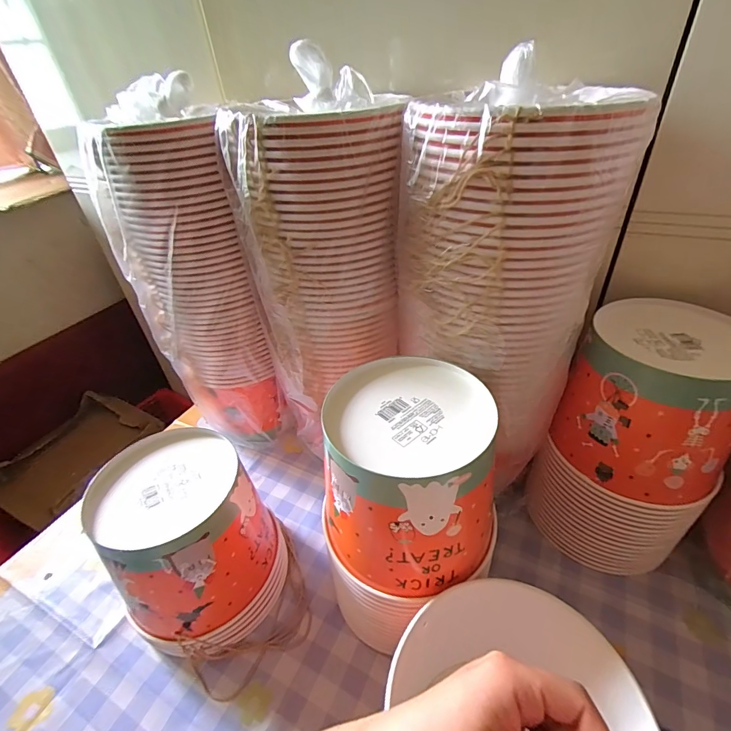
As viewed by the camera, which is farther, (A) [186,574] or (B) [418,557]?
(A) [186,574]

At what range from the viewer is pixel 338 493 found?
292mm

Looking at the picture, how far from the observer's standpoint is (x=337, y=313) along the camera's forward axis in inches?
14.89

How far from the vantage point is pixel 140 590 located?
12.91 inches

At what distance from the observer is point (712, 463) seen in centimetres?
33.6

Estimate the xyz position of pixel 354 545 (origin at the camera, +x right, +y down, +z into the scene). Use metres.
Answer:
(-0.008, 0.141, 0.308)

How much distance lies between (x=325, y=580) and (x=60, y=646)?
0.896ft

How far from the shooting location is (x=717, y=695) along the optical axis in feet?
1.15

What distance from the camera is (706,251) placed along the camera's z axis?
1.234ft

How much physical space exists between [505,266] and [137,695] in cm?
50.6

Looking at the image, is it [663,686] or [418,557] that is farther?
[663,686]

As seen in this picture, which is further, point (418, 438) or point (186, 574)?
point (186, 574)

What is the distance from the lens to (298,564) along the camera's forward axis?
1.515 feet

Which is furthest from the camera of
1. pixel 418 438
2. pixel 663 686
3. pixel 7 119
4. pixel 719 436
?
pixel 7 119

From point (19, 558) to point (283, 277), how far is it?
476 mm

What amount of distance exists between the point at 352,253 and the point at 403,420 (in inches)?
6.00

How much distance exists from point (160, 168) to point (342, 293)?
0.21m

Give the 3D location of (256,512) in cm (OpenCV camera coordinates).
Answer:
(-10.9, 14.6, 39.1)

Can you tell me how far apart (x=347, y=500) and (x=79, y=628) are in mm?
364

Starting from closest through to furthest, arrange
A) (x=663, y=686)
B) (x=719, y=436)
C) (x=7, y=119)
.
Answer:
(x=719, y=436) → (x=663, y=686) → (x=7, y=119)

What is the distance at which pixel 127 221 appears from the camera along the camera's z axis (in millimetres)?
416

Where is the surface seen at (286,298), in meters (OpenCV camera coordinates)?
(-0.077, -0.065, 0.385)

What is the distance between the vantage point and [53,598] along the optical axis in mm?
440
